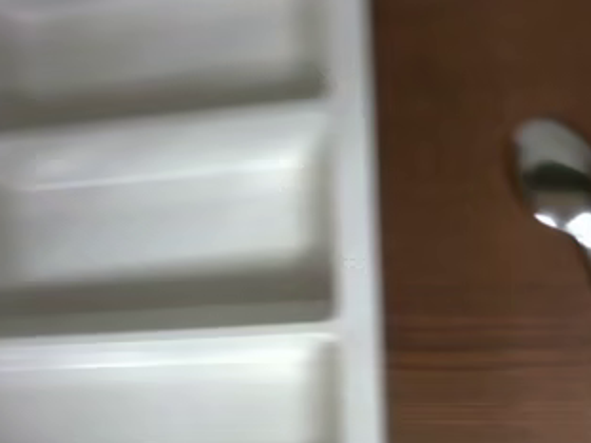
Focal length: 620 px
**As seen in the photo, which lies farther from the camera: the spot at (114, 343) or the spot at (90, 208)? Tell me briefly.**
The spot at (90, 208), I'd say.

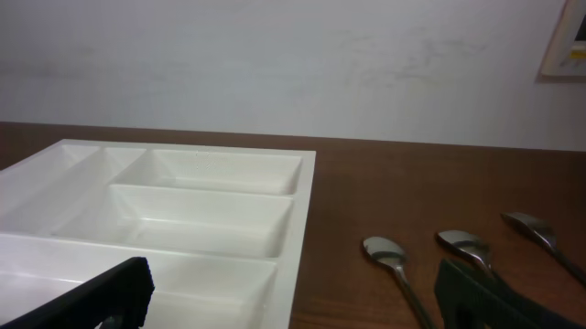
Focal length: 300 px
**As seen in the photo, which lies farther from the camera: the spot at (483, 268) or the spot at (204, 184)? Tell me briefly.**
The spot at (204, 184), I'd say.

